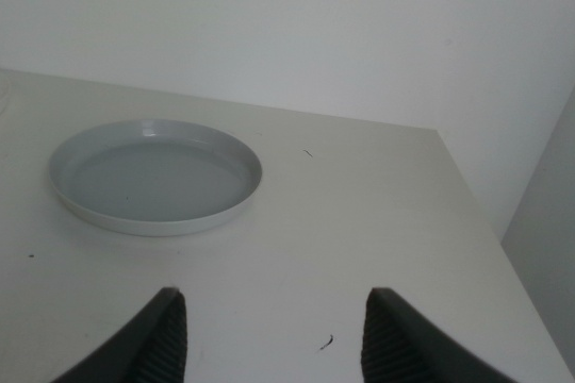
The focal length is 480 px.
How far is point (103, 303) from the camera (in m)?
0.31
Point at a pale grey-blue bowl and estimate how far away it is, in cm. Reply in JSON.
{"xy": [154, 176], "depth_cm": 44.6}
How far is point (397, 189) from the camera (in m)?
0.48
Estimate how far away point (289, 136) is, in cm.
56.2
